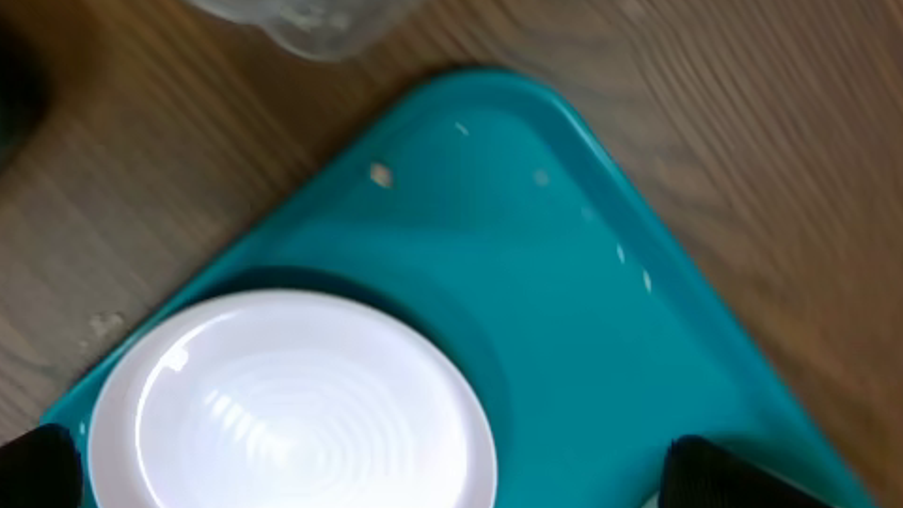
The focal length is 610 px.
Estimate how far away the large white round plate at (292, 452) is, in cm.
27.5
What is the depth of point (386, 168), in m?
0.256
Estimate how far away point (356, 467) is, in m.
0.296
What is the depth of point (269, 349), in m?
0.276
